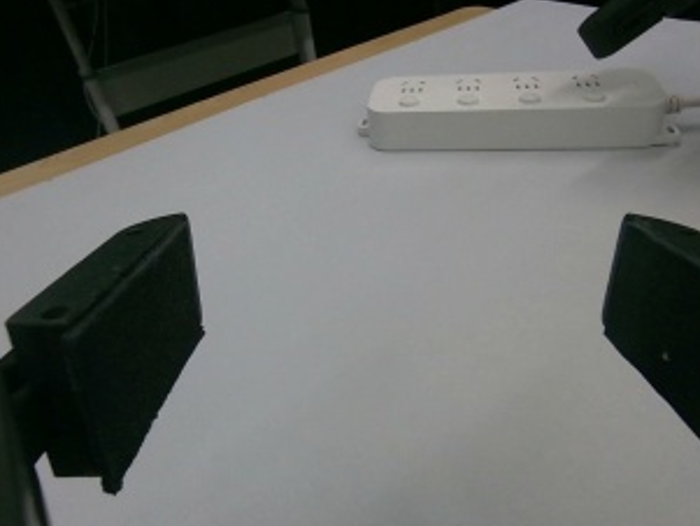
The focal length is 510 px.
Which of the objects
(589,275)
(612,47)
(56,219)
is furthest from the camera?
(56,219)

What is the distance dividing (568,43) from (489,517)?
508 mm

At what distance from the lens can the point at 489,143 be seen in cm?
35.7

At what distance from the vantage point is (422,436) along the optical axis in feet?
0.65

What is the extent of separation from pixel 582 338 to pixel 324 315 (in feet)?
0.40

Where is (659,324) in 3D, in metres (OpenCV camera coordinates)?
(0.054, 0.011, 0.085)

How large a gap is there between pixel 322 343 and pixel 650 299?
171 millimetres

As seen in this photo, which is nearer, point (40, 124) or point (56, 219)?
point (56, 219)

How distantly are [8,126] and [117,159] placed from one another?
5.120 ft

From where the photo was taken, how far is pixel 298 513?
181 mm

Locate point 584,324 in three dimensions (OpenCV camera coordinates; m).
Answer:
(0.109, 0.028, 0.229)

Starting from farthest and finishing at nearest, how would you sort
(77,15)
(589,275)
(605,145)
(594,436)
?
(77,15) → (605,145) → (589,275) → (594,436)

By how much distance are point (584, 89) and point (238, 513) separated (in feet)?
1.11

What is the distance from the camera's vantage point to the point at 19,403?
6.7cm

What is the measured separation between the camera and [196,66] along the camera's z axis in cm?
167.0

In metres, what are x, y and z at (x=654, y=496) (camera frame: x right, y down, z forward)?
(0.104, 0.080, 0.167)

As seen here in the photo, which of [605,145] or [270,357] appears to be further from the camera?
[605,145]

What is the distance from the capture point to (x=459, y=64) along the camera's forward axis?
50.7 centimetres

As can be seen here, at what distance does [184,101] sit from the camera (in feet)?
5.67

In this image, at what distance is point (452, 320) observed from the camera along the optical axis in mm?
243

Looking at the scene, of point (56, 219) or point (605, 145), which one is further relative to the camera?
point (56, 219)

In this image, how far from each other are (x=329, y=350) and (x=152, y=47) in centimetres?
169.4

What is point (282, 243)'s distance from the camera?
1.016ft
